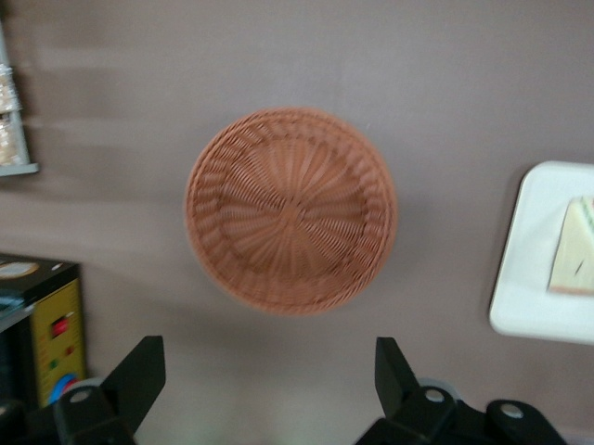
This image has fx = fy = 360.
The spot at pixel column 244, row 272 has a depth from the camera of 55.6 cm.
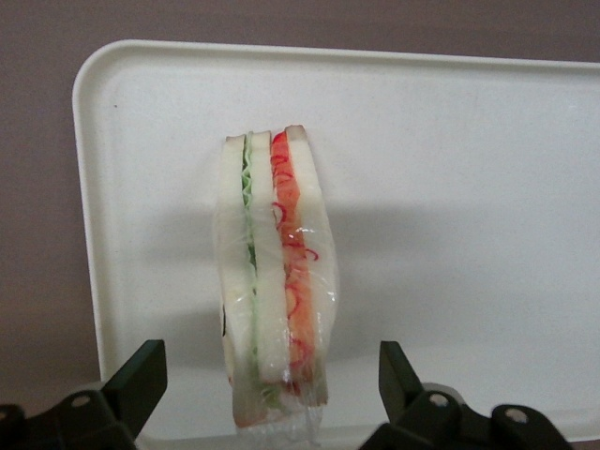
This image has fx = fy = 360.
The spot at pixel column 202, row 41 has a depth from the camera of 20.3 cm.
